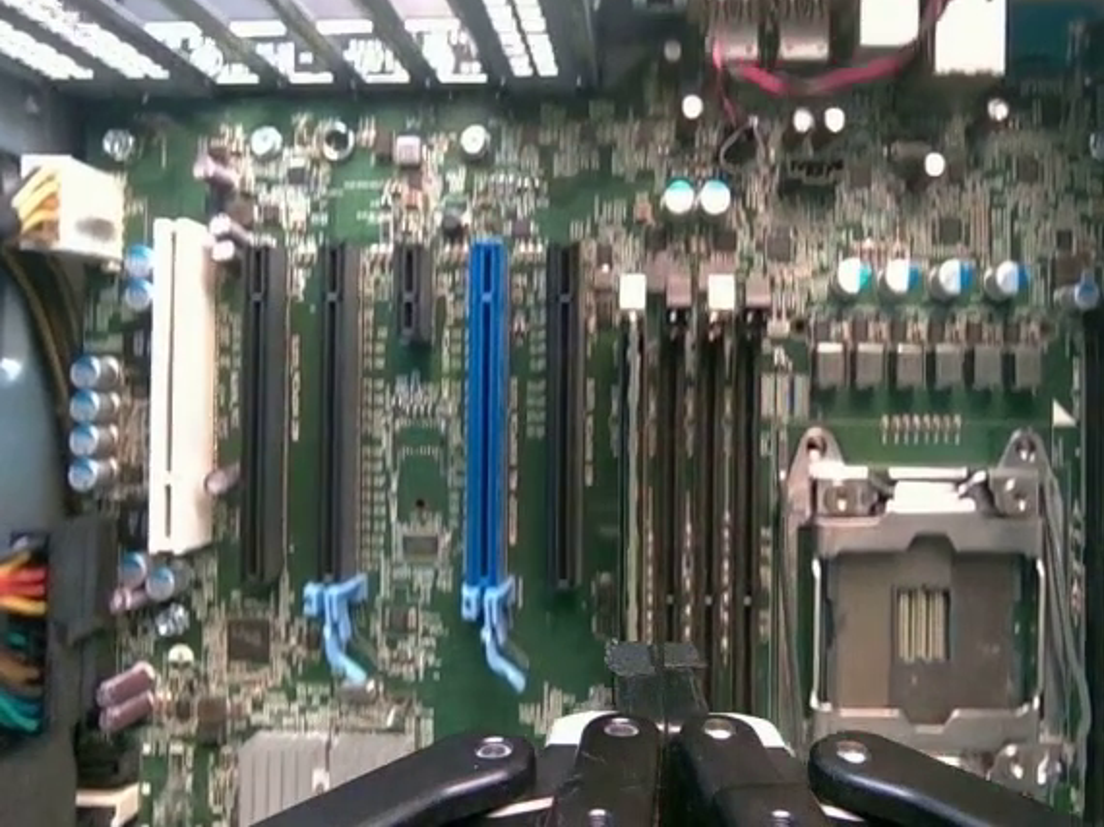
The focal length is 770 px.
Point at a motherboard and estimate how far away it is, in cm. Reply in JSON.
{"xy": [489, 390], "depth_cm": 20.3}
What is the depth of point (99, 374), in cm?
20.5
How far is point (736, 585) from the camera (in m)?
0.205
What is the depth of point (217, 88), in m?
0.208
